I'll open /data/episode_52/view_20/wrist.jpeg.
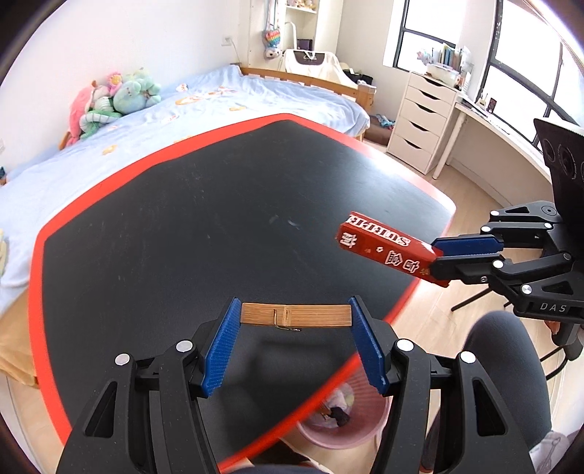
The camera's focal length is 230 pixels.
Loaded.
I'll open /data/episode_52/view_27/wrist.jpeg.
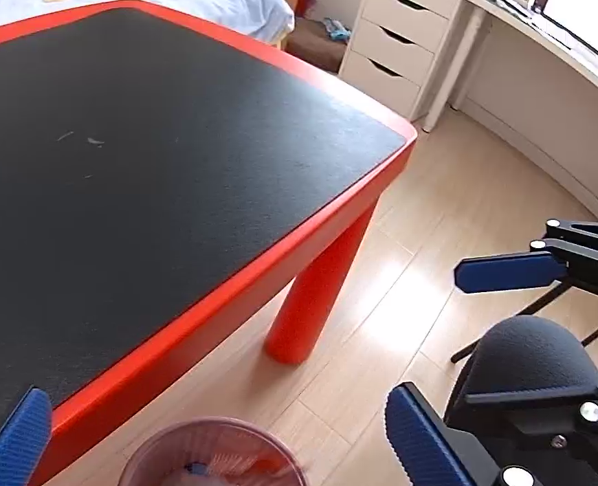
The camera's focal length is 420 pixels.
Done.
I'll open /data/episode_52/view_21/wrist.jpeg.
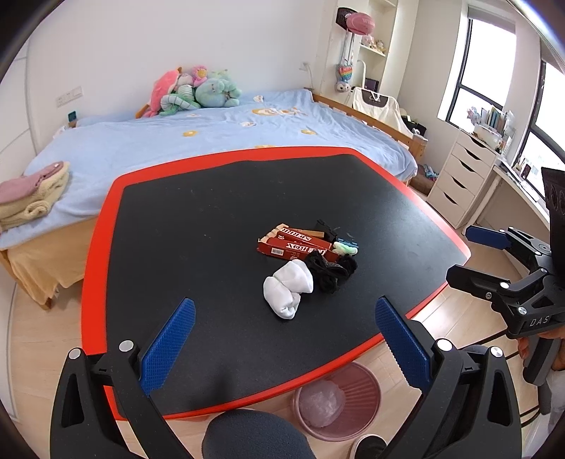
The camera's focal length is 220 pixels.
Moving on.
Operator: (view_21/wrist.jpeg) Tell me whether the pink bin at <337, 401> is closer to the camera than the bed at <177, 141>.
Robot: Yep
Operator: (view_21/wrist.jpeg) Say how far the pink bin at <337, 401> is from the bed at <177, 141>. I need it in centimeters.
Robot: Around 105.5 cm, point to point.
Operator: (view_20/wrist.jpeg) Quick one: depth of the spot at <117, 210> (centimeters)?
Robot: About 27.8 cm.
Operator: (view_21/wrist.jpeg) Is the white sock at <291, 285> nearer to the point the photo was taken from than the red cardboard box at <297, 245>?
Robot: Yep
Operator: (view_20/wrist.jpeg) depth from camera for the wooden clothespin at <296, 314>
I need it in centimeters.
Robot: Depth: 11.2 cm.
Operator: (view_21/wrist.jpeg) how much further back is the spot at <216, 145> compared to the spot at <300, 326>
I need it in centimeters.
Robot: Estimated 45.6 cm.
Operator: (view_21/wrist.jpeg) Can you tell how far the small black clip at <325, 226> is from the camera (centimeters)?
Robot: Estimated at 32.7 cm.
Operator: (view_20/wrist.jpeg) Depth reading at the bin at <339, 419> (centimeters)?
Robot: Estimated at 45.8 cm.
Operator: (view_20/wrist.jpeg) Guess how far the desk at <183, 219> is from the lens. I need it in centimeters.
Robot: That's 27.5 cm.
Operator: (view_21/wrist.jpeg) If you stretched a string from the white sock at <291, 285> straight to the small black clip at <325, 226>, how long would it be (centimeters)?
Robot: Straight line: 12.8 cm.
